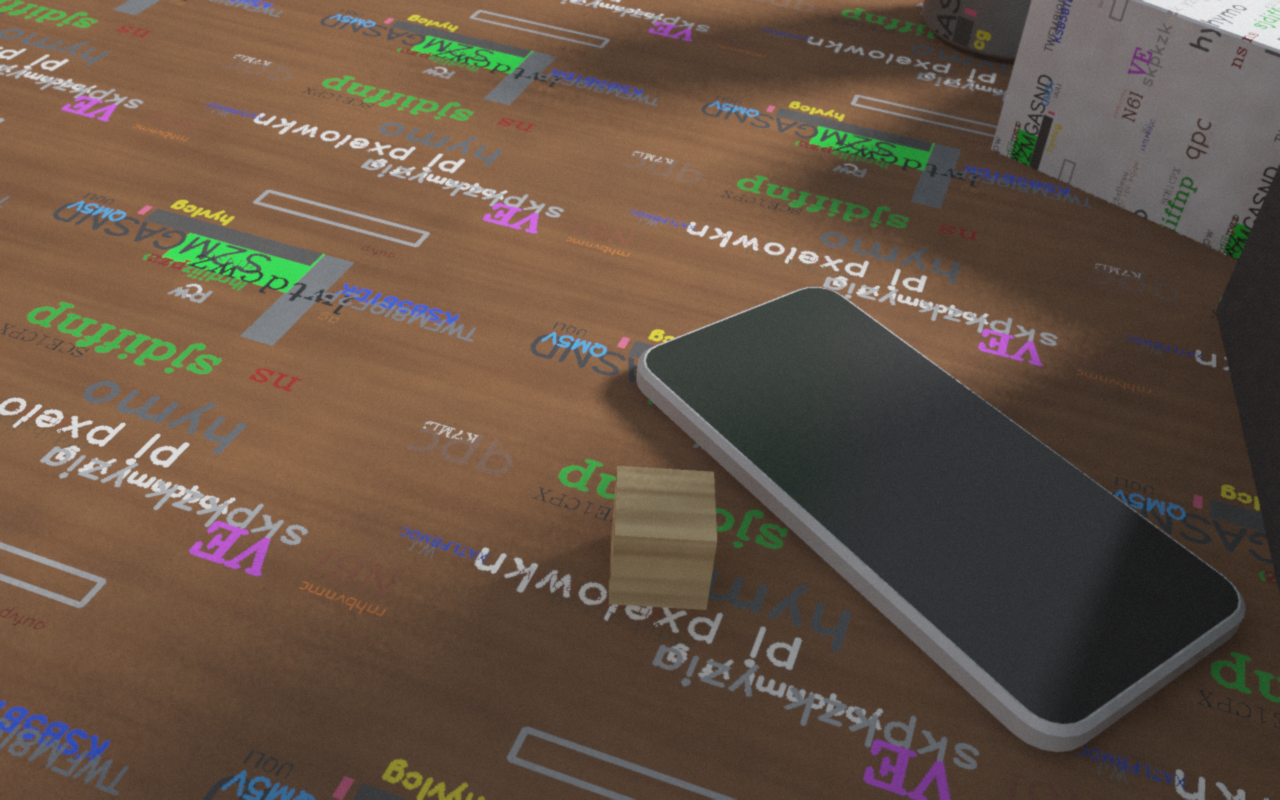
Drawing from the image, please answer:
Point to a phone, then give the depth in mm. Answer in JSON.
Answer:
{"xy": [946, 514], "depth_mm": 313}

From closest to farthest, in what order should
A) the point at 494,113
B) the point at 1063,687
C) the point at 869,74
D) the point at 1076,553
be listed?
the point at 1063,687, the point at 1076,553, the point at 494,113, the point at 869,74

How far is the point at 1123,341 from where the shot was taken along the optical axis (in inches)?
15.22

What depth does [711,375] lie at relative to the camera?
34.7cm

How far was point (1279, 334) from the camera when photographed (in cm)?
34.5

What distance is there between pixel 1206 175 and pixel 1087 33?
2.33 inches

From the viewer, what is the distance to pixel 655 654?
0.933ft

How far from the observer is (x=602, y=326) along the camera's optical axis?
0.374m

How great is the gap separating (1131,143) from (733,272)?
144 millimetres

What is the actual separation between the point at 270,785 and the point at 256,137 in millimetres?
253

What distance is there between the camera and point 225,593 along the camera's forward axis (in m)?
0.289

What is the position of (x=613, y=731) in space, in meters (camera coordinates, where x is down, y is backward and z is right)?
(0.067, -0.268, -0.005)

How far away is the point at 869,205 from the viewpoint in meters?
0.436

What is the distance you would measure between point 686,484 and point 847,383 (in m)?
0.074

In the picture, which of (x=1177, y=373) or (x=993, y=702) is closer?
(x=993, y=702)

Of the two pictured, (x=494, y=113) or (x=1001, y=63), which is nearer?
(x=494, y=113)

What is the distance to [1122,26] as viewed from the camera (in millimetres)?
418

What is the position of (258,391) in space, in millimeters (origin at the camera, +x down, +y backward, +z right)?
(-2, -341, -98)
